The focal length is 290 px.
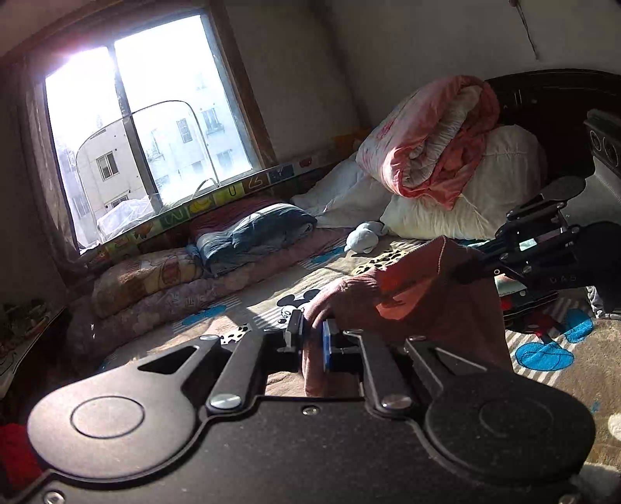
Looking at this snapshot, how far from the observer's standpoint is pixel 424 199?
1025mm

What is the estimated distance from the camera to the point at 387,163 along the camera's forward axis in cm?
96.6

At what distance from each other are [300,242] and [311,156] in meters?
0.704

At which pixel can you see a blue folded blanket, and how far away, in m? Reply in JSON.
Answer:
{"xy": [256, 233], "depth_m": 1.292}

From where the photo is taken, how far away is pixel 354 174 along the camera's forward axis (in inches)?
57.64

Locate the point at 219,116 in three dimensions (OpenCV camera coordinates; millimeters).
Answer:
(-573, -826, 1592)

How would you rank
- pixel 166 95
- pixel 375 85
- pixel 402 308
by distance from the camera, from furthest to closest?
pixel 375 85
pixel 166 95
pixel 402 308

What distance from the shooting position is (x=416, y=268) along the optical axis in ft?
0.600

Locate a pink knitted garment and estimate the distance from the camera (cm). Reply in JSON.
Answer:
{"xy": [435, 306], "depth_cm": 18.5}

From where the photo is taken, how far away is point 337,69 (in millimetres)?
1760

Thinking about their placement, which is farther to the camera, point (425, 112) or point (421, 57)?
point (421, 57)

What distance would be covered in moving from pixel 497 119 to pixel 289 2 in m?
1.712

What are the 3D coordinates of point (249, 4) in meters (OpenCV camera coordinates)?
(-0.436, -1.690, 1.419)

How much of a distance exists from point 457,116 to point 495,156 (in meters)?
0.194

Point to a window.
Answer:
(148, 136)

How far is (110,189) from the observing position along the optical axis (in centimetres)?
136.8

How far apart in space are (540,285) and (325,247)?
3.861ft

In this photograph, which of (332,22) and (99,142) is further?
(332,22)

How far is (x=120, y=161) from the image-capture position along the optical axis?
53.93 inches

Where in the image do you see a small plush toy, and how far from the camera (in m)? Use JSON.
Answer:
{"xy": [363, 239], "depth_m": 1.133}

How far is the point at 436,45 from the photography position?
1127 mm
